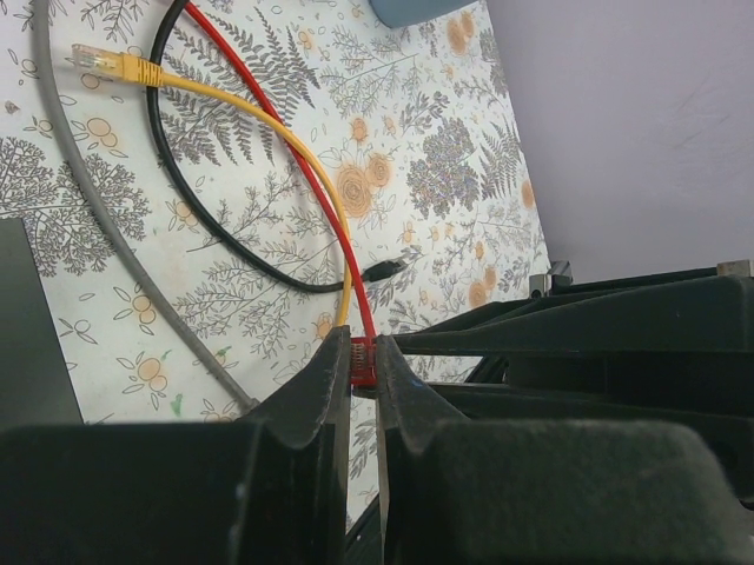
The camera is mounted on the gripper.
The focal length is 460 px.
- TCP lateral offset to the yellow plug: 128 mm left.
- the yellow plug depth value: 243 mm.
